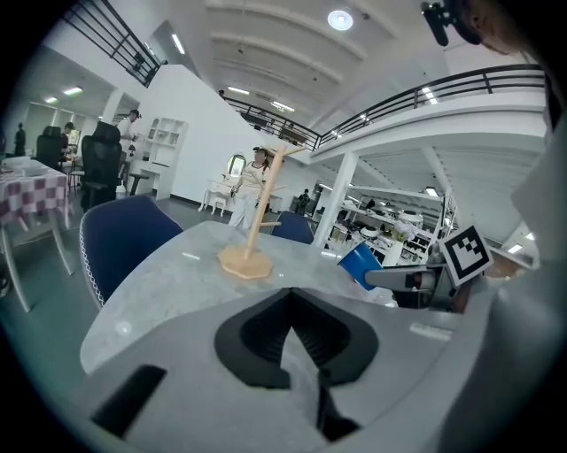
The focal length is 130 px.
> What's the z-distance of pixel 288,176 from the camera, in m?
Approximately 5.48 m
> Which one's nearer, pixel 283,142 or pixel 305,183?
Pixel 283,142
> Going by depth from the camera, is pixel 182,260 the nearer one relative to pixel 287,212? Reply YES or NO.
YES
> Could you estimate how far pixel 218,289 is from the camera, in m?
Approximately 0.24 m
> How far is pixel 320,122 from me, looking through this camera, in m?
Approximately 5.50 m
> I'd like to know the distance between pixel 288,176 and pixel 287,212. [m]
Approximately 4.59 m
